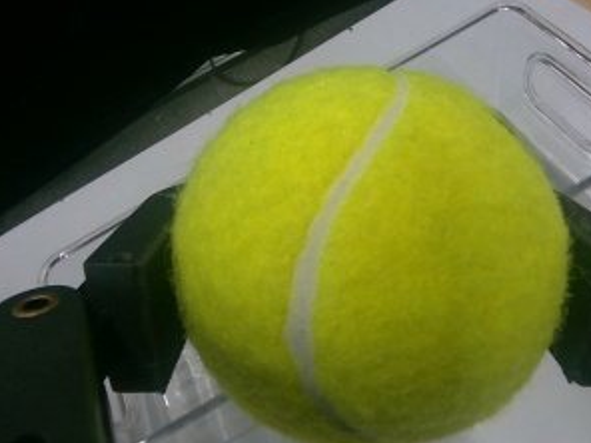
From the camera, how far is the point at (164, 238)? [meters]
~0.081 m
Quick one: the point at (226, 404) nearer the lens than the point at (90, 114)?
yes
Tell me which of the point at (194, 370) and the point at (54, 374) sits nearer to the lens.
the point at (54, 374)
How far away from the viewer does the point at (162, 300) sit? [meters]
~0.078 m
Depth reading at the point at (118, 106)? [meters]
~1.048 m
